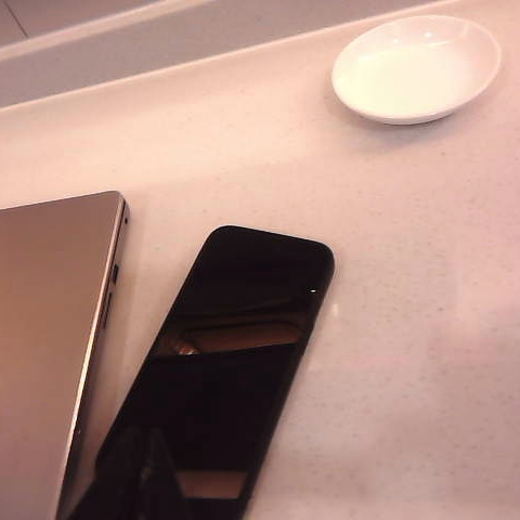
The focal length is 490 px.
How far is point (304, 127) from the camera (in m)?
0.353
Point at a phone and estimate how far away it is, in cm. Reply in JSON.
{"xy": [218, 369], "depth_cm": 25.8}
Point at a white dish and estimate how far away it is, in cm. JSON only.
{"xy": [415, 67], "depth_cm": 34.0}
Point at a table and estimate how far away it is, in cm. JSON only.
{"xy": [402, 326], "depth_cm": 25.2}
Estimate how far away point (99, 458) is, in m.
0.254
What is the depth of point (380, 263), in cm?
27.5
